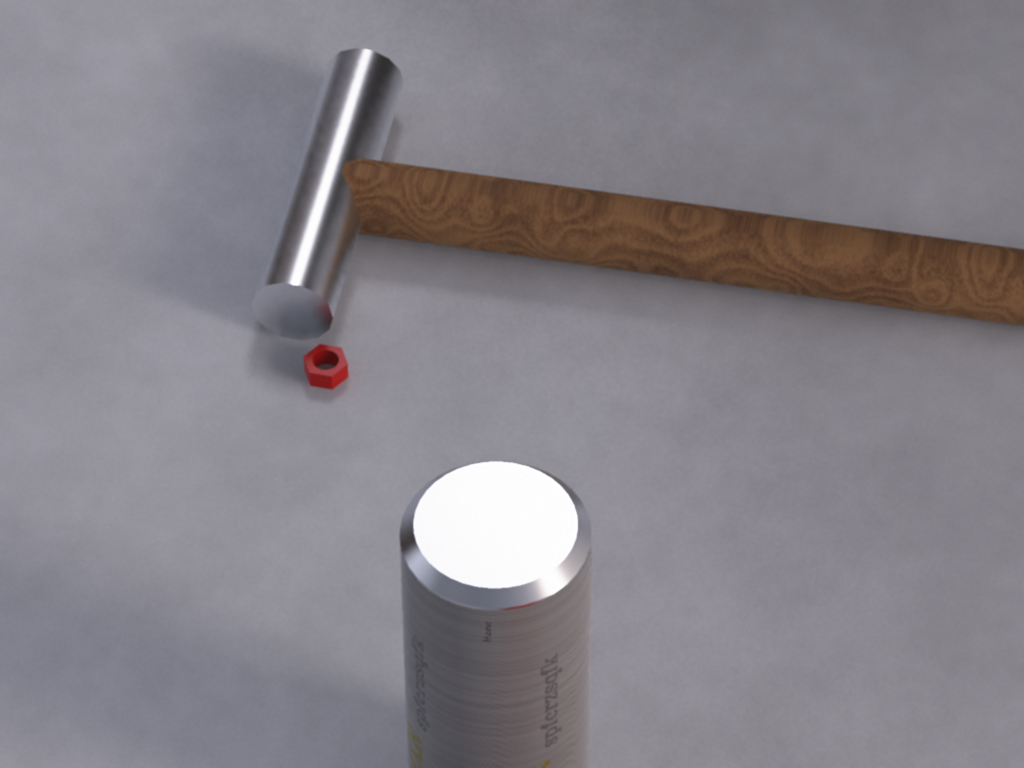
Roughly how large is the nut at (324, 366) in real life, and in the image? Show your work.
Real size ≈ 1.4 cm
Endpoints: (304, 368), (347, 365)
Size in pixels = √((347 − 304)² + (368 − 365)²) = 43 px
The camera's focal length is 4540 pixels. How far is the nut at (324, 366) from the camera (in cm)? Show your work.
Distance from the camera = focal length × real size / size in pixels = 4540 × 1.4 / 43 = 147.8 cm
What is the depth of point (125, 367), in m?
1.469
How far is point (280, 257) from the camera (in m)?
1.467
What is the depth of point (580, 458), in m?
1.442
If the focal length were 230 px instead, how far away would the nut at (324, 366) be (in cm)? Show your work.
Distance from the camera = focal length × real size / size in pixels = 230 × 1.4 / 43 = 7.5 cm
